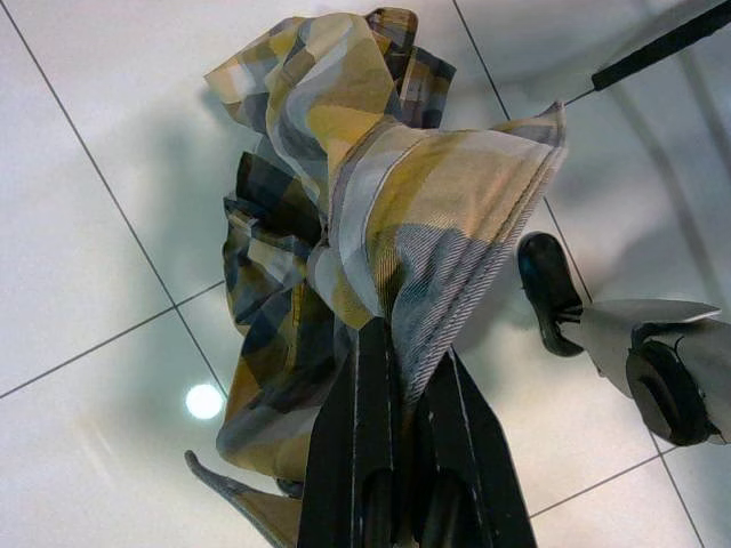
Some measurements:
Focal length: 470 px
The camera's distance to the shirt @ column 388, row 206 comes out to 101 mm.
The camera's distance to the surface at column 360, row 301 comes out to 117 mm.
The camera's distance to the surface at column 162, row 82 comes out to 672 mm.
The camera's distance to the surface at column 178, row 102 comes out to 676 mm.
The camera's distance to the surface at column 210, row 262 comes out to 710 mm.
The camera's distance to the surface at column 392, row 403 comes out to 74 mm.
